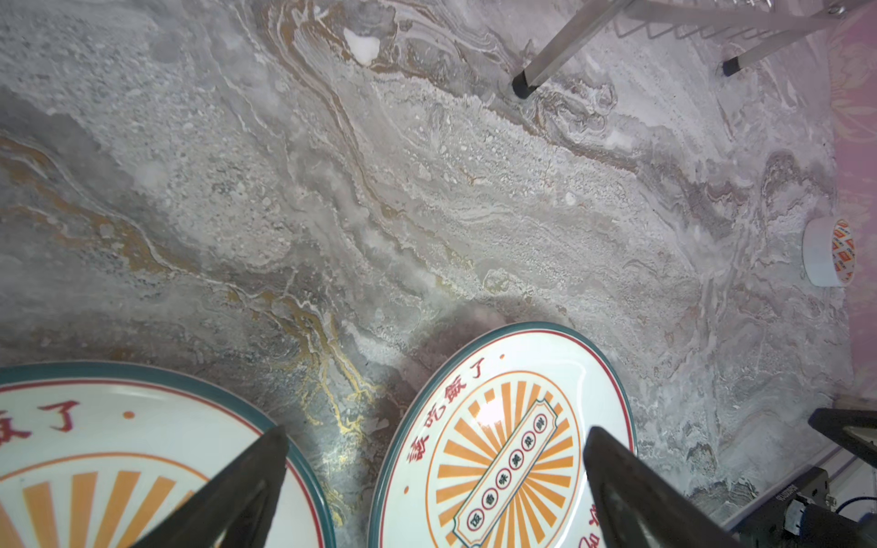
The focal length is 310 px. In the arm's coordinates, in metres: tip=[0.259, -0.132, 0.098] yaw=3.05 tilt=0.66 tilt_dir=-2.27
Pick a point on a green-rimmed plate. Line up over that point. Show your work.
Green-rimmed plate: at (482, 480)
Going straight down, the gripper lands at: (368, 373)
Error right in the picture ≈ 0.073 m
Error up in the picture ≈ -0.071 m
Picture right, in the arm's axes = (cos(yaw), sin(yaw)) = (cos(3.05), sin(3.05)) = (-0.996, 0.091)
Picture up, in the arm's axes = (-sin(yaw), cos(yaw)) = (-0.091, -0.996)
Move = error right × picture right + error up × picture up = 0.073 × (-0.996, 0.091) + (-0.071) × (-0.091, -0.996) = (-0.066, 0.077) m
Target = tip + move = (0.259, -0.132) + (-0.066, 0.077) = (0.193, -0.055) m
Distance to move = √((-0.066)² + 0.077²) = 0.101 m
Lined up before moving (within 0.02 m)? 0.101 ≥ 0.02, so no
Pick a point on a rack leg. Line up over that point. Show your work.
Rack leg: at (589, 27)
Going straight down, the gripper lands at: (368, 373)
Error right in the picture ≈ 0.104 m
Error up in the picture ≈ 0.178 m
Picture right, in the arm's axes = (cos(yaw), sin(yaw)) = (cos(3.05), sin(3.05)) = (-0.996, 0.091)
Picture up, in the arm's axes = (-sin(yaw), cos(yaw)) = (-0.091, -0.996)
Move = error right × picture right + error up × picture up = 0.104 × (-0.996, 0.091) + 0.178 × (-0.091, -0.996) = (-0.120, -0.168) m
Target = tip + move = (0.259, -0.132) + (-0.120, -0.168) = (0.139, -0.300) m
Distance to move = √((-0.120)² + (-0.168)²) = 0.206 m
Lined up before moving (within 0.02 m)? 0.206 ≥ 0.02, so no
